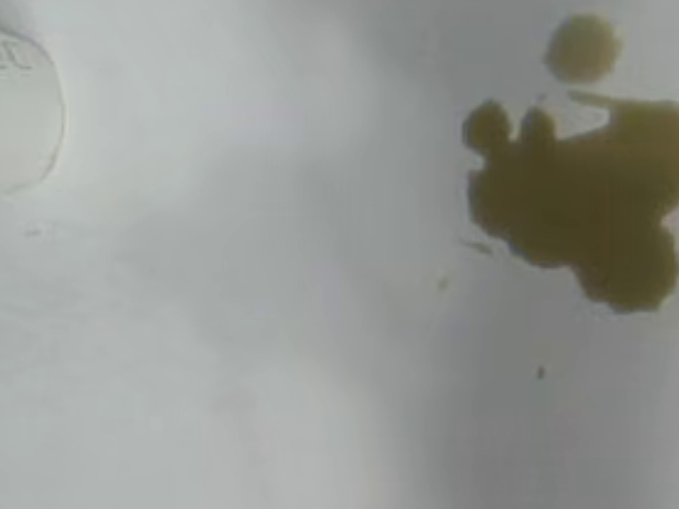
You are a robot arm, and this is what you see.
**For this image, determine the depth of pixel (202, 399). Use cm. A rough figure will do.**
40

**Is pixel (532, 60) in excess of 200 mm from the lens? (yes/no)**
yes

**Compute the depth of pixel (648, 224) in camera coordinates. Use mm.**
326

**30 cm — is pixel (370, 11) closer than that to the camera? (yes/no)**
no

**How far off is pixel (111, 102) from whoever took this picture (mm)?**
419

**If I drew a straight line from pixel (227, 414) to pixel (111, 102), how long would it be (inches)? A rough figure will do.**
4

